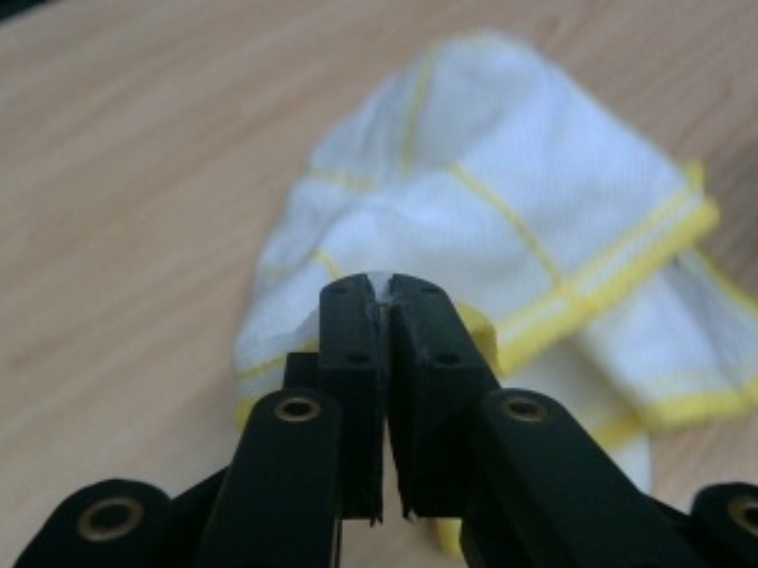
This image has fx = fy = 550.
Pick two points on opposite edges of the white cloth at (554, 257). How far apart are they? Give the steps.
Physical size ≈ 16.5 cm
Edge pixels: (282, 212), (742, 289)
Apparent size = sqrt((742 - 282)^2 + (289 - 212)^2) = 466 px
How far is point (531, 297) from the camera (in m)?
0.124
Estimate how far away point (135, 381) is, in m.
0.187
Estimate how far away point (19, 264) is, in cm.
22.4
